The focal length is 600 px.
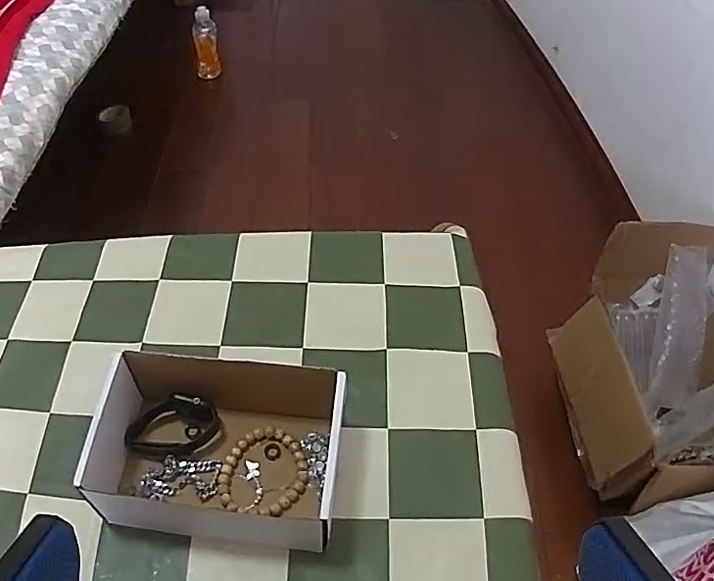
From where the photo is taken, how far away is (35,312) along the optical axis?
1.861 feet

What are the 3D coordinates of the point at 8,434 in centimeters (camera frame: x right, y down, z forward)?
(-31.7, 12.5, 47.2)

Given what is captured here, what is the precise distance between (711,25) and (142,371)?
44.17 inches

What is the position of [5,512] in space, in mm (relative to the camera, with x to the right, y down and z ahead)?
(-297, 183, 423)

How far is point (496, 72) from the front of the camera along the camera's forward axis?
1.857 meters

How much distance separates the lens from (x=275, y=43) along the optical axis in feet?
6.315

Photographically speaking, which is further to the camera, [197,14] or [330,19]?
[330,19]

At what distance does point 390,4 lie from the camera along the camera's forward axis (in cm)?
219.6

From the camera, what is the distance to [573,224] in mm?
1381

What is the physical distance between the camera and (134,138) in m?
1.538

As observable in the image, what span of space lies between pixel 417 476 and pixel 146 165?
1245mm

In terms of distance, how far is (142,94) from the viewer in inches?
66.79

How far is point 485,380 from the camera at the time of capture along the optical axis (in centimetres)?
53.6

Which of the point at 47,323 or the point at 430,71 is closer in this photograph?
the point at 47,323

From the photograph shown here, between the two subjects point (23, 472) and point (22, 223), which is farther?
point (22, 223)

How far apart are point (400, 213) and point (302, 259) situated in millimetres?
766

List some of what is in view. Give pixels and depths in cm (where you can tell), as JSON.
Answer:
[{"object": "box", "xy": [196, 516], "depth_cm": 39.0}, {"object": "white bag", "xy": [712, 566], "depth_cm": 63.0}, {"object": "black band", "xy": [177, 419]}, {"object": "brown carton", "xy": [624, 406], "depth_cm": 82.8}]

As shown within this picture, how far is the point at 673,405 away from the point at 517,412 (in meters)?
0.286
